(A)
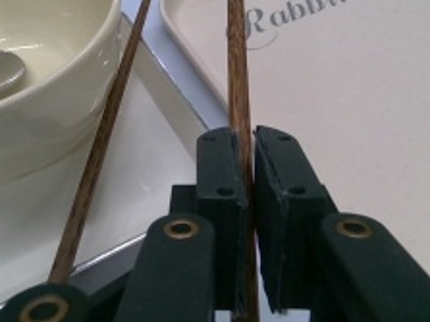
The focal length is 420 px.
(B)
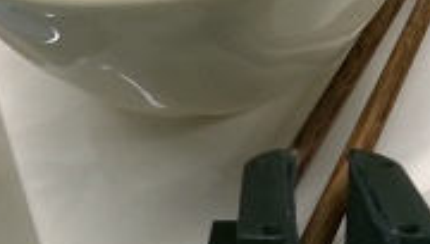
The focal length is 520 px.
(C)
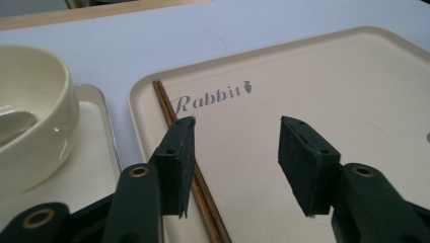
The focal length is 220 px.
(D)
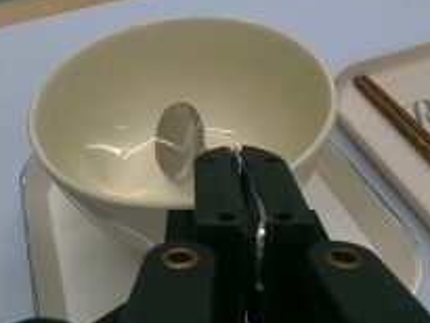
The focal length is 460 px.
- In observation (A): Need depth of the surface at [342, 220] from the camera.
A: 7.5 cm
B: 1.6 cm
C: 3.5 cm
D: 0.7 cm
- A
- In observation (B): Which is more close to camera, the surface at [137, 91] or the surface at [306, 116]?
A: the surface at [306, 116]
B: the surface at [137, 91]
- B
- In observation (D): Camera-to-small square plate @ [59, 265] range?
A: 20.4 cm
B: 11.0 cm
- A
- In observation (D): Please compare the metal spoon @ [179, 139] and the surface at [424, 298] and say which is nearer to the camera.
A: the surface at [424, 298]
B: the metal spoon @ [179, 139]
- A
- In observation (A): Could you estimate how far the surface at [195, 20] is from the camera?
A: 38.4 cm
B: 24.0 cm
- B
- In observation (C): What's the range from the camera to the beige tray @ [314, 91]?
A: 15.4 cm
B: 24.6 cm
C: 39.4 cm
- B
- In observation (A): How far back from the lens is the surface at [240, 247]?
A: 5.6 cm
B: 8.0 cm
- B
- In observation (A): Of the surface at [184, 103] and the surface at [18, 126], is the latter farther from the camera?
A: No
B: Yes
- A
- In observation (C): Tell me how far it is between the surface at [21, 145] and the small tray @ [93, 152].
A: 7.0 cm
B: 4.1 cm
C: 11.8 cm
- A
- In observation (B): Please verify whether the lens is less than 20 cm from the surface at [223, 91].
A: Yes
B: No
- A
